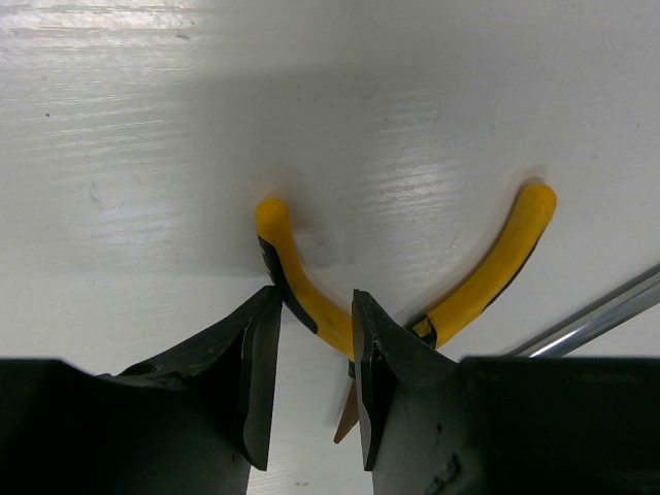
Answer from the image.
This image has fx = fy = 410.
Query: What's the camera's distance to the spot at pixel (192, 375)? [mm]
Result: 65 mm
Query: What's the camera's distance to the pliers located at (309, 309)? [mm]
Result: 163 mm
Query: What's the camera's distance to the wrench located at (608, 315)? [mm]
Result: 207 mm
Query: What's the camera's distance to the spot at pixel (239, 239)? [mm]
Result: 147 mm
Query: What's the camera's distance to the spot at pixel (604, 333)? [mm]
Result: 220 mm
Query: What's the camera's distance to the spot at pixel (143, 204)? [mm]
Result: 133 mm
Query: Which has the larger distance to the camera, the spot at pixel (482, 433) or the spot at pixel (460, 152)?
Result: The spot at pixel (460, 152)
